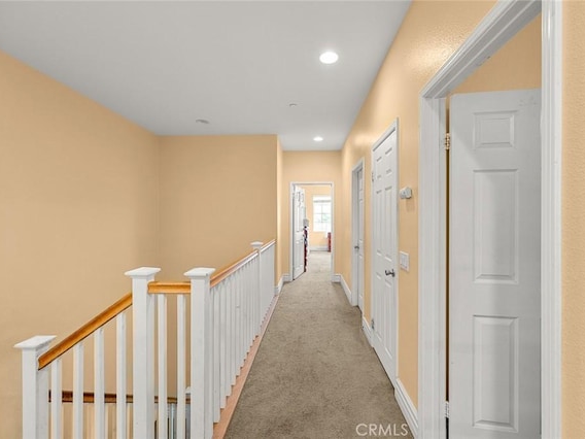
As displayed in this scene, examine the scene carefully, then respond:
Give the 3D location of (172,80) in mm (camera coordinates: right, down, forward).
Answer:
(-1216, -1409, 3039)

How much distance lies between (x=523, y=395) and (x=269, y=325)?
267 cm

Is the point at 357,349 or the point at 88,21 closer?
the point at 88,21

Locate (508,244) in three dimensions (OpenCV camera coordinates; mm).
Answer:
(1107, 130, 1466)

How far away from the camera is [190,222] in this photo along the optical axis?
5094 mm

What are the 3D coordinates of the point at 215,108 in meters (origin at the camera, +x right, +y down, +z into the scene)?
(-0.98, -1.42, 3.81)

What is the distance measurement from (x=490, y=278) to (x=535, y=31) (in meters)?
1.29

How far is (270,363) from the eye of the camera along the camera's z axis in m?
2.69

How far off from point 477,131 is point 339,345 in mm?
2384

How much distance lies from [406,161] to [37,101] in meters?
3.40

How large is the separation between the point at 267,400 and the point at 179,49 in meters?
2.82

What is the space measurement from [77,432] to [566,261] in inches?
82.5

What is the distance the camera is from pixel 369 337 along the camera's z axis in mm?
3106

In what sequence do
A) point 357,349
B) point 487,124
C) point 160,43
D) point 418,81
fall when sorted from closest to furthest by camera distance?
point 487,124, point 418,81, point 160,43, point 357,349

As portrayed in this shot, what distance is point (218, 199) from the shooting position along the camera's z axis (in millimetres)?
5057

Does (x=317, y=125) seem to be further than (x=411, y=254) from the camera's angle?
Yes

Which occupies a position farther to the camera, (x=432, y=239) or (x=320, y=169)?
(x=320, y=169)

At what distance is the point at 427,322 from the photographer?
5.28ft

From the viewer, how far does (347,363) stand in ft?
8.79

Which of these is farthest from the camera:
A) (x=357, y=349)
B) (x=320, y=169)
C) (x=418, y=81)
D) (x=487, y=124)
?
(x=320, y=169)

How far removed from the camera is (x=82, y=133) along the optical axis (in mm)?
3471

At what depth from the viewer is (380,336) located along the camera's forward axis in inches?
106

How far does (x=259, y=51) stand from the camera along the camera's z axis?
2.42 m
